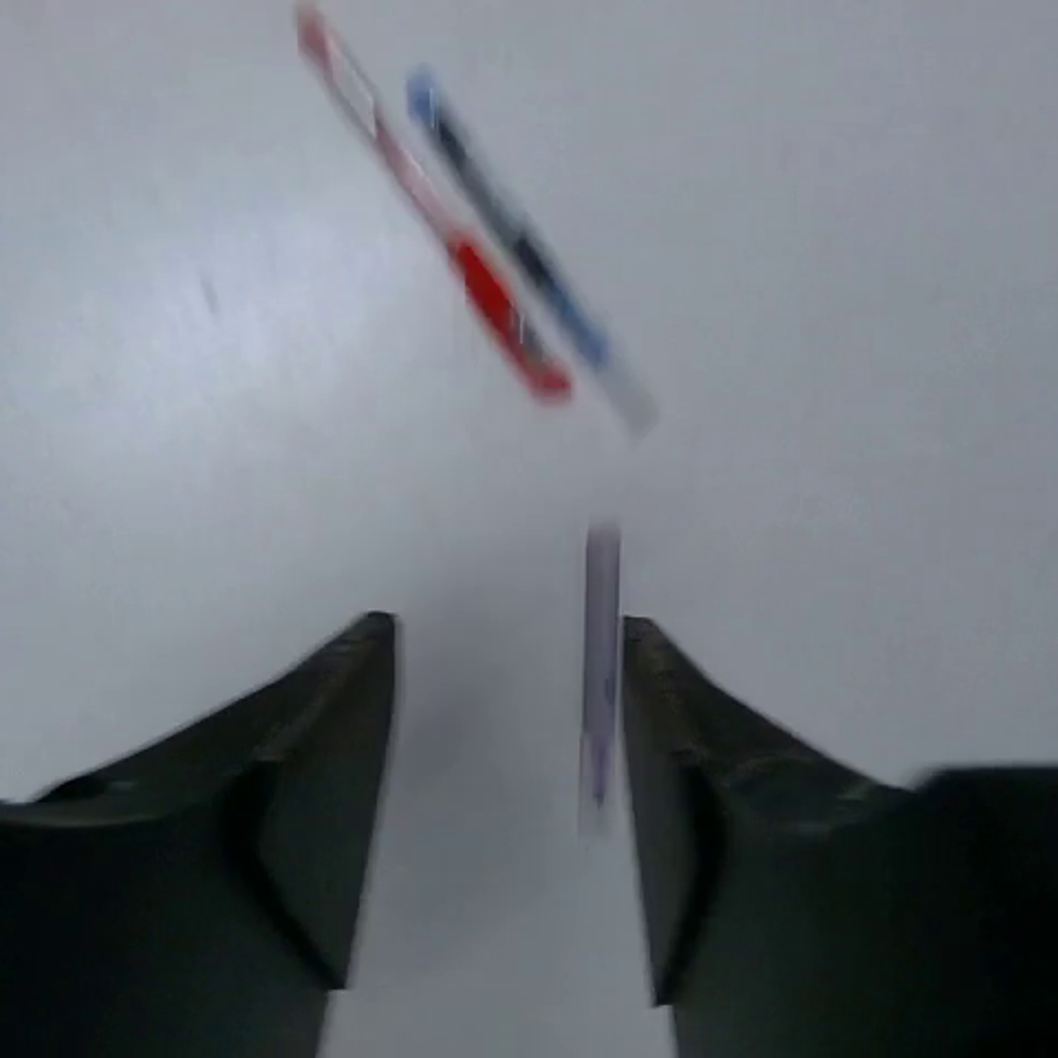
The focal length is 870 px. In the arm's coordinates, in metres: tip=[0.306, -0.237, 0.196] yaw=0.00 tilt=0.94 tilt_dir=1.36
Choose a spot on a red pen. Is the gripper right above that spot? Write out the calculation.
Red pen: at (545, 375)
Going straight down, the gripper lands at: (400, 594)
Offset right in the image ≈ 0.053 m
Offset up in the image ≈ 0.081 m
Image right, in the arm's axes = (cos(yaw), sin(yaw)) = (cos(0.00), sin(0.00)) = (1.000, 0.000)
Image up, in the arm's axes = (-sin(yaw), cos(yaw)) = (0.000, 1.000)
Move = offset right · image right + offset up · image up = 0.053 · (1.000, 0.000) + 0.081 · (0.000, 1.000) = (0.053, 0.081) m
Target = tip + move = (0.306, -0.237) + (0.053, 0.081) = (0.359, -0.156) m
Length of the move = √(0.053² + 0.081²) = 0.097 m
Lined up (within 0.02 m)? 0.097 ≥ 0.02, so no
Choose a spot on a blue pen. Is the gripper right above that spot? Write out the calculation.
Blue pen: at (428, 109)
Going straight down, the gripper lands at: (400, 594)
Offset right in the image ≈ 0.008 m
Offset up in the image ≈ 0.175 m
Image right, in the arm's axes = (cos(yaw), sin(yaw)) = (cos(0.00), sin(0.00)) = (1.000, 0.000)
Image up, in the arm's axes = (-sin(yaw), cos(yaw)) = (0.000, 1.000)
Move = offset right · image right + offset up · image up = 0.008 · (1.000, 0.000) + 0.175 · (0.000, 1.000) = (0.008, 0.175) m
Target = tip + move = (0.306, -0.237) + (0.008, 0.175) = (0.314, -0.062) m
Length of the move = √(0.008² + 0.175²) = 0.175 m
Lined up (within 0.02 m)? 0.175 ≥ 0.02, so no
